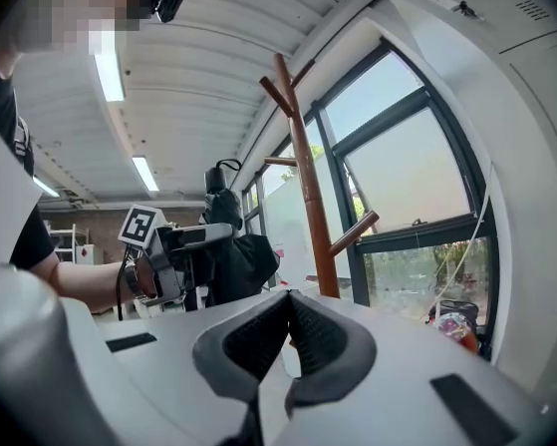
camera depth of the spot at x=290, y=211 (centimetres):
189
the spot at x=260, y=241 camera depth (centimetres):
27
camera proximity the spot at x=225, y=87 vs the spot at x=163, y=153:
spot at x=225, y=87
